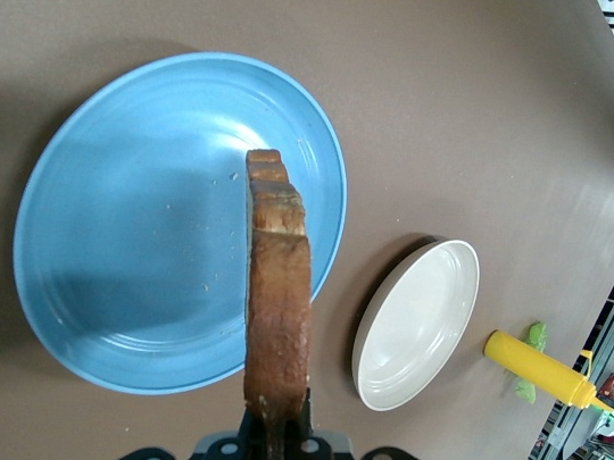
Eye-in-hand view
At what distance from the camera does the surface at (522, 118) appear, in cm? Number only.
51.2
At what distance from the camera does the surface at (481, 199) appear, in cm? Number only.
51.7
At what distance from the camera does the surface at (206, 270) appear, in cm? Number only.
27.9
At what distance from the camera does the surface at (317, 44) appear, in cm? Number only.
28.9
